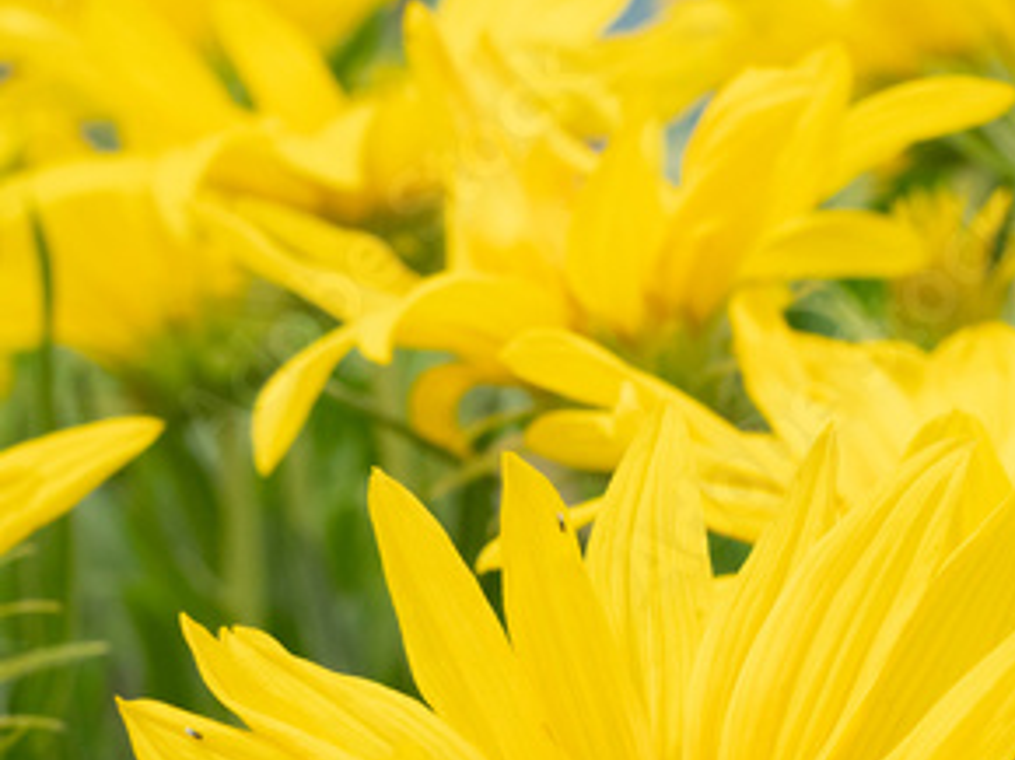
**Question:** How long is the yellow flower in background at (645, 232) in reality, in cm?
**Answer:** I make the yellow flower in background at (645, 232) about 9.2 cm.

